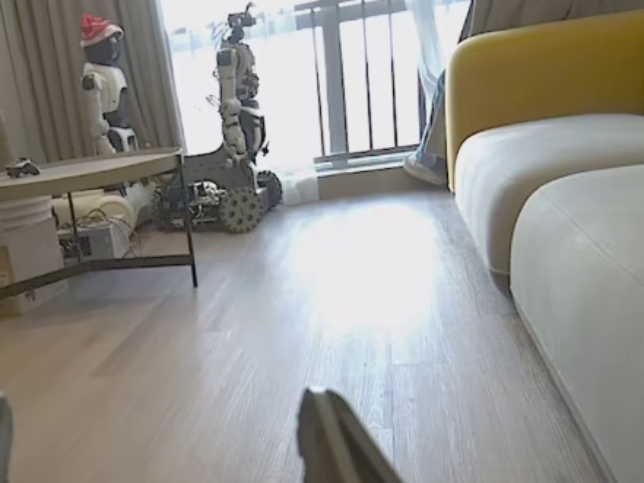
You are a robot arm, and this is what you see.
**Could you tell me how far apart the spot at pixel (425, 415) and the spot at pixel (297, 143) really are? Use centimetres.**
254

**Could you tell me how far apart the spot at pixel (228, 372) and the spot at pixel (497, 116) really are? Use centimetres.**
155

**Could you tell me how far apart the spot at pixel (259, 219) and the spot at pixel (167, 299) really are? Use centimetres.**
107

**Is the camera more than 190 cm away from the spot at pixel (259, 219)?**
yes

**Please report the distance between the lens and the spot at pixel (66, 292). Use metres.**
2.50

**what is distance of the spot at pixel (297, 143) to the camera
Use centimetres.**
376

